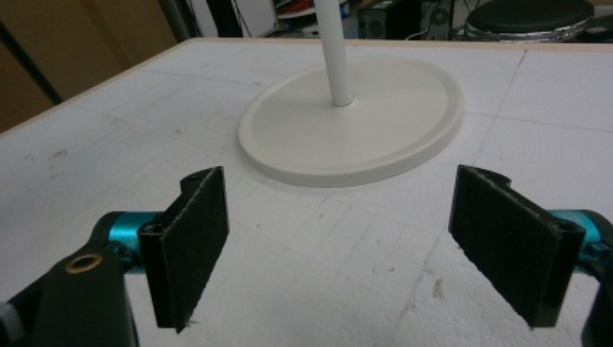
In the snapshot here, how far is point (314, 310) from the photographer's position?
162 millimetres

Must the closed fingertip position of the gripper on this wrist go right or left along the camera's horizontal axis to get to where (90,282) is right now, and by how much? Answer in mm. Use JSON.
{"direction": "left", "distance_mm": 47}

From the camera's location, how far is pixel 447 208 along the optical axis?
0.192m

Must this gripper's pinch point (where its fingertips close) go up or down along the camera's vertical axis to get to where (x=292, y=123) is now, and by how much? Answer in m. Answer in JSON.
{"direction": "up", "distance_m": 0.052}

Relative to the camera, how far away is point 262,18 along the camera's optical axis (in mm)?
2506

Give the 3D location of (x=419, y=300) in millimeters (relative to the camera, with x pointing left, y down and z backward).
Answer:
(-56, 62, -154)

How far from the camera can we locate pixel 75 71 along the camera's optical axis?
1565mm

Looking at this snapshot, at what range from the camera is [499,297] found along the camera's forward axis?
147 mm

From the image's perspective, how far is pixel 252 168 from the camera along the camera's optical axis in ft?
0.882

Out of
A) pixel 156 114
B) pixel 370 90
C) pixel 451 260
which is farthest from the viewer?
pixel 156 114

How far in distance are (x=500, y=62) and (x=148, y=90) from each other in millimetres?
473

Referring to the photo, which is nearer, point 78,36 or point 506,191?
point 506,191

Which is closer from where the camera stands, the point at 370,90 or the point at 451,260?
the point at 451,260

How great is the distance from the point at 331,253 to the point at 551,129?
0.184 metres

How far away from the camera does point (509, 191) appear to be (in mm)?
80

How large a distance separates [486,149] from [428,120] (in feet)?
0.152

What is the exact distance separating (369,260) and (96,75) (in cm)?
193.1

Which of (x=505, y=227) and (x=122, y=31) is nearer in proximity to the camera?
(x=505, y=227)

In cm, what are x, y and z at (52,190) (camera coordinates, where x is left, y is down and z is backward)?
(25.7, 1.7, -31.6)

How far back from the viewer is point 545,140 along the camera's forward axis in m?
0.217

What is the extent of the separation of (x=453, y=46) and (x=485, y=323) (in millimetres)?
324

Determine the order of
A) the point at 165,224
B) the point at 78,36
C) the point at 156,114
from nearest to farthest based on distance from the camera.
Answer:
1. the point at 165,224
2. the point at 156,114
3. the point at 78,36

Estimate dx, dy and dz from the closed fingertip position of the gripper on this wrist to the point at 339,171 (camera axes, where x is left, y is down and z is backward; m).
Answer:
(-0.015, -0.008, -0.112)

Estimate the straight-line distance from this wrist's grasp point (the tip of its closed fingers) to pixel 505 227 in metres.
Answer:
0.054

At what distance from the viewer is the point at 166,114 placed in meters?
0.397

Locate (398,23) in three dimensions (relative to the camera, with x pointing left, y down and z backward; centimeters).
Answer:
(-47.5, -76.9, -161.1)

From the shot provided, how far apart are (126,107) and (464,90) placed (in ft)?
1.424
